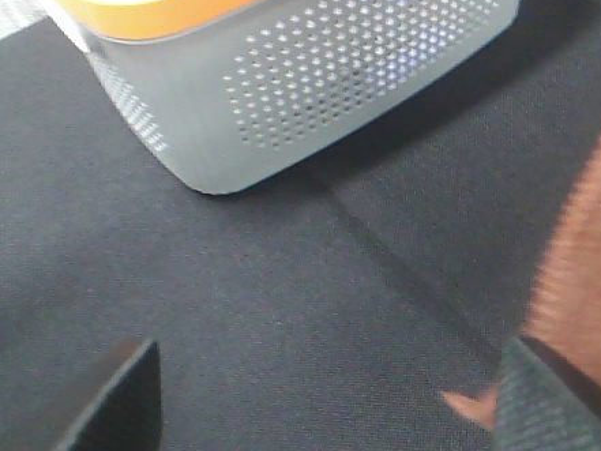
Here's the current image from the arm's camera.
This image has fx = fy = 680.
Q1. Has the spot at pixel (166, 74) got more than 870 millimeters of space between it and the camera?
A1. no

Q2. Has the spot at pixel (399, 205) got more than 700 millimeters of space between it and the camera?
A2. no

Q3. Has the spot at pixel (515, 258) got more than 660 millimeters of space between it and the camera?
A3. no

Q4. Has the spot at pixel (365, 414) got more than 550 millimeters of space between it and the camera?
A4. no

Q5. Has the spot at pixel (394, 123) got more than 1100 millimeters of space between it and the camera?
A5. no

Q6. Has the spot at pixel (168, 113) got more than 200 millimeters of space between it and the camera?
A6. yes

